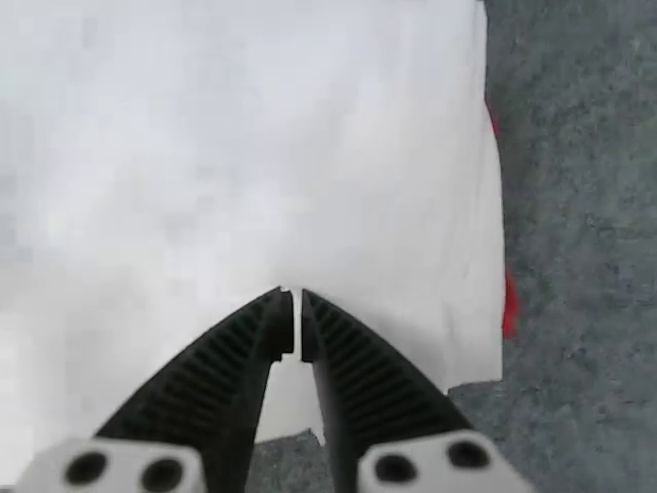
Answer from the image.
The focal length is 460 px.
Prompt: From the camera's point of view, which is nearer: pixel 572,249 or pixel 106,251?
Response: It looks like pixel 106,251 is nearer.

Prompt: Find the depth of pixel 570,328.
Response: 220 millimetres or so.

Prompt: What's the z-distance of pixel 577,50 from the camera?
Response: Depth: 197 millimetres.

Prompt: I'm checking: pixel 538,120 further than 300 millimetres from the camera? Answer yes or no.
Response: No.

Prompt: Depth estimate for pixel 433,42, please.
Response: Around 129 millimetres.

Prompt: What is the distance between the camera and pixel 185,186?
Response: Depth: 142 millimetres.

